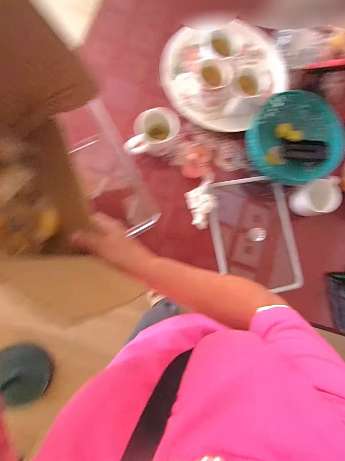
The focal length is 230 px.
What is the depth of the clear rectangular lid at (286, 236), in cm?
56.6
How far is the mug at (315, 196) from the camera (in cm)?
55.5
